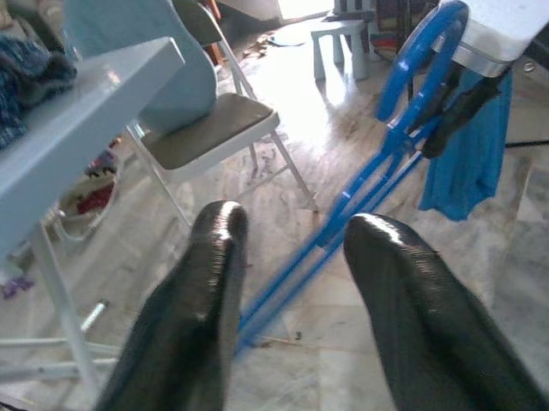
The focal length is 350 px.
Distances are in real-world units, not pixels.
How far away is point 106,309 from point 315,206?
77.3 cm

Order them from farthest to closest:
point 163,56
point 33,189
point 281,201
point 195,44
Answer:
point 281,201, point 195,44, point 163,56, point 33,189

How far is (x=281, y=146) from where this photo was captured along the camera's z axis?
1.201 meters

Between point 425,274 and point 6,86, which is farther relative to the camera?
point 6,86

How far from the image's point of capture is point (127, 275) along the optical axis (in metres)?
1.210

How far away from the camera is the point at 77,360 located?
58.2 centimetres

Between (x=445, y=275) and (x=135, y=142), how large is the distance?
3.485ft

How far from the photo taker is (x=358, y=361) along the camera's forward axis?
82.8 cm

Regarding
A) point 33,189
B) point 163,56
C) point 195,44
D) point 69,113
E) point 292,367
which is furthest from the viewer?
point 195,44

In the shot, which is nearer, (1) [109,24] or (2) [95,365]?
(2) [95,365]

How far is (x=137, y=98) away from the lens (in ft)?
1.466

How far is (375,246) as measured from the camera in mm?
83

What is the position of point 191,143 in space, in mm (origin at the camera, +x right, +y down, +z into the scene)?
(-240, -173, 969)

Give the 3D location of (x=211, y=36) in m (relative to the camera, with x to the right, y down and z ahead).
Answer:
(-0.213, -0.547, 1.114)

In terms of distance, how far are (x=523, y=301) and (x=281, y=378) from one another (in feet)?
2.014

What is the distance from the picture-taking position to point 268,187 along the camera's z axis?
138.2cm

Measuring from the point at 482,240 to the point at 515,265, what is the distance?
10.5 centimetres

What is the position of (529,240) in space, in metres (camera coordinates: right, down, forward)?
(0.688, 0.096, 0.938)

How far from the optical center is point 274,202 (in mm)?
1304

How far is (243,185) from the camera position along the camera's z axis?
1423 mm

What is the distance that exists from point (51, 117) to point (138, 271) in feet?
2.960

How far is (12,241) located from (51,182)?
65 millimetres

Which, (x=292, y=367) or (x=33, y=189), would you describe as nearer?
(x=33, y=189)
